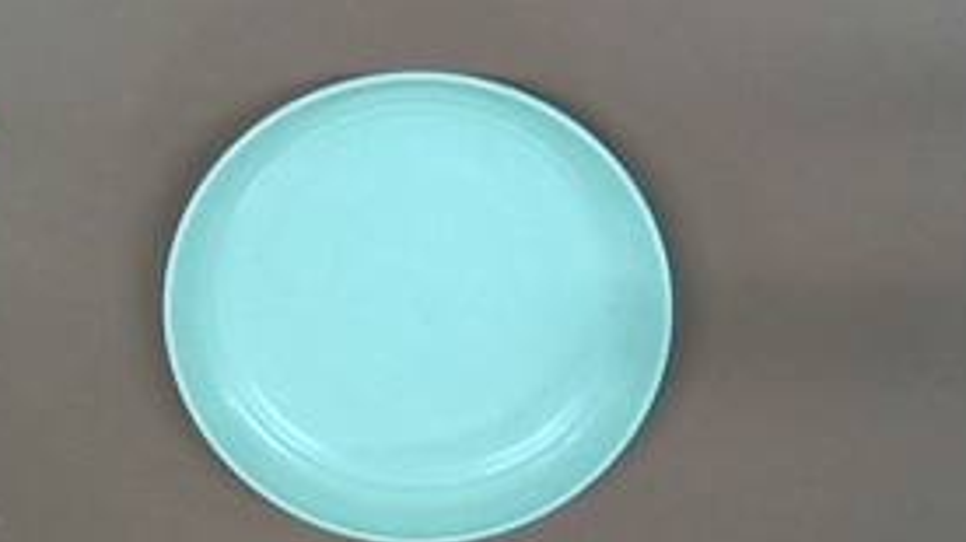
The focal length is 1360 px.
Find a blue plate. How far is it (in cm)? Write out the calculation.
Position in the image: (414, 284)
Edges: (166, 309), (670, 309)
Size in the image = 670 − 166 = 504 px
Real size ≈ 19.7 cm
Distance = focal length × real size / size in the image = 1360 × 19.7 / 504 = 53.2 cm
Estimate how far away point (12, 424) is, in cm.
56.6
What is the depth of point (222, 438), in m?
0.55
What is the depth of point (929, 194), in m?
0.54
